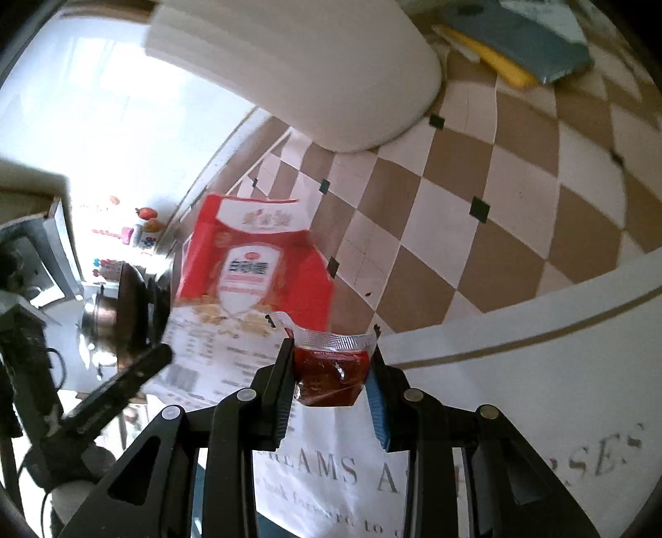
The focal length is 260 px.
Measure how far the surface at x=412, y=209 and the surface at x=142, y=123 are from each other. Report lengths in millimetres. Just the number.

364

Nearer to camera: the surface at x=142, y=123, or the surface at x=432, y=181?

surface at x=432, y=181

Which is closest to the camera between the surface at x=412, y=209 and the surface at x=462, y=268?

surface at x=462, y=268

From this vantage point, how far off is the surface at x=396, y=258 (millimetres)? Just the number.

177

From this vantage point, how far off is the surface at x=464, y=91 (millimetres)? Just the number.

142

Give me the range from the camera to the surface at x=364, y=203. Report lengths in millimetres. Just the number.

200

